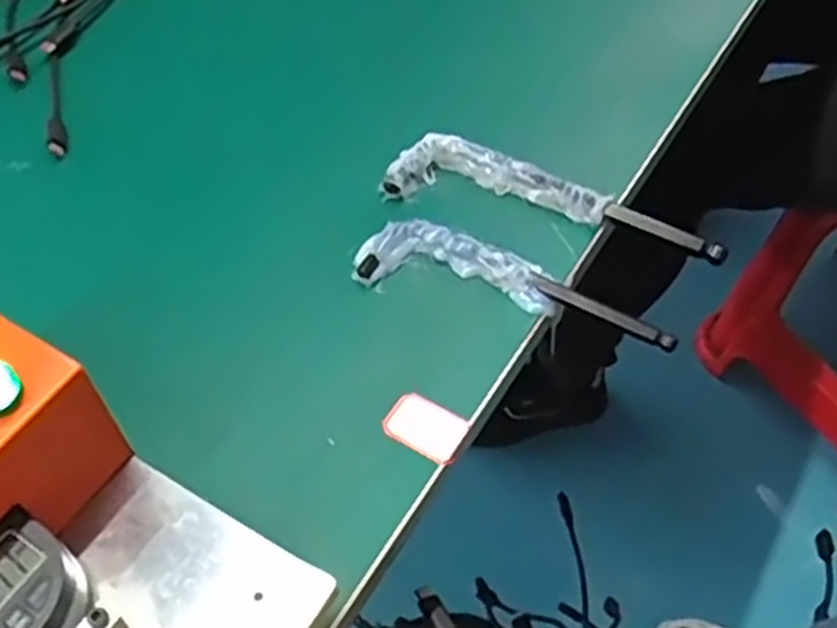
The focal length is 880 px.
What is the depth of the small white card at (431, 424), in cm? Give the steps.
Edge pixels: (391, 407), (460, 446)
Actual size across the line of sight ≈ 3.5 cm
Size in the image = √((460 - 391)² + (446 - 407)²) = 79 px
Depth = focal length · actual size / size in the image = 880 · 3.5 / 79 = 39.0 cm
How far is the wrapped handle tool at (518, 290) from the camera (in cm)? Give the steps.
Edge pixels: (353, 267), (676, 337)
Actual size across the line of sight ≈ 16.6 cm
Size in the image = √((676 - 353)² + (337 - 267)²) = 330 px
Depth = focal length · actual size / size in the image = 880 · 16.6 / 330 = 44.3 cm
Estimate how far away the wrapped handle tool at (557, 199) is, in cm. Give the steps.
Edge pixels: (381, 179), (726, 248)
Actual size across the line of sight ≈ 18.8 cm
Size in the image = √((726 - 381)² + (248 - 179)²) = 352 px
Depth = focal length · actual size / size in the image = 880 · 18.8 / 352 = 47.0 cm
